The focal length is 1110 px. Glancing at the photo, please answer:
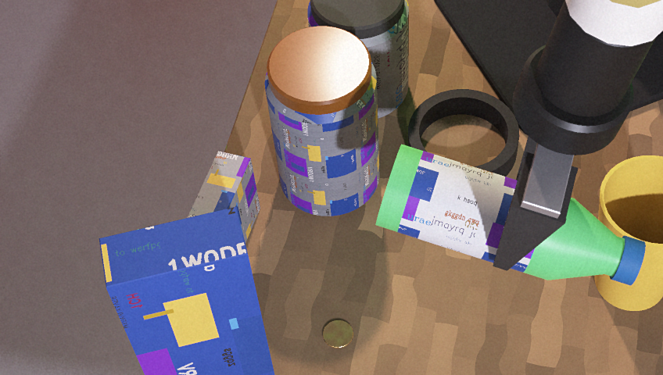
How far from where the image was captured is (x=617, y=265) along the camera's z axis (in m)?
0.709

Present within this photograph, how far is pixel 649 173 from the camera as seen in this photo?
0.826 meters

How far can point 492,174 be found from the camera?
719 millimetres

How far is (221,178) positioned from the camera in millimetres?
876

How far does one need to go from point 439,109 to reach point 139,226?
1.042m

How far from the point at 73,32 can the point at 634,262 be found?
66.24 inches

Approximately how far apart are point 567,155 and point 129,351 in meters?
1.295

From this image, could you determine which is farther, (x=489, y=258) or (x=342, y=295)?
(x=342, y=295)

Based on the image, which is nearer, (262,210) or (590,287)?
(590,287)

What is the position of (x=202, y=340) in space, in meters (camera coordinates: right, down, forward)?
(-0.090, 0.107, 0.778)

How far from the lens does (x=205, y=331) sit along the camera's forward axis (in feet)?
2.523

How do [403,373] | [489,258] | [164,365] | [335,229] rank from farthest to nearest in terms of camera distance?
[335,229] → [403,373] → [164,365] → [489,258]

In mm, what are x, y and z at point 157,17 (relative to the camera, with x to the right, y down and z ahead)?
(-345, -337, 2203)

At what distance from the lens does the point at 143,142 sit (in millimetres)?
2024

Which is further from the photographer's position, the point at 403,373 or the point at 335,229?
the point at 335,229

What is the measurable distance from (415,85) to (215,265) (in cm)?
37.3

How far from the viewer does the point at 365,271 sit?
35.61 inches

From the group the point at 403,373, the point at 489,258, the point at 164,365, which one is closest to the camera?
the point at 489,258

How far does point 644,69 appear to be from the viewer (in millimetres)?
997

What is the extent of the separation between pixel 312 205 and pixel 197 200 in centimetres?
10.5

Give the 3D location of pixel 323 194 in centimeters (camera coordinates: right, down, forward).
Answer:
(-0.7, 0.6, 90.5)

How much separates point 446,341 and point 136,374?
3.259ft

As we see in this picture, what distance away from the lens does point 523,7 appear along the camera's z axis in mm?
1049
